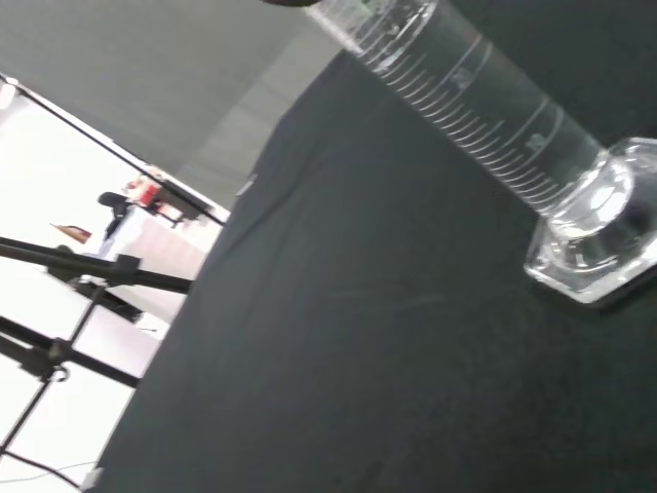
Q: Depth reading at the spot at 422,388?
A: about 23 cm
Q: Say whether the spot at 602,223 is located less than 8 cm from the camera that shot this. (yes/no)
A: no
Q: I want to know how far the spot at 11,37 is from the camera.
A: about 157 cm
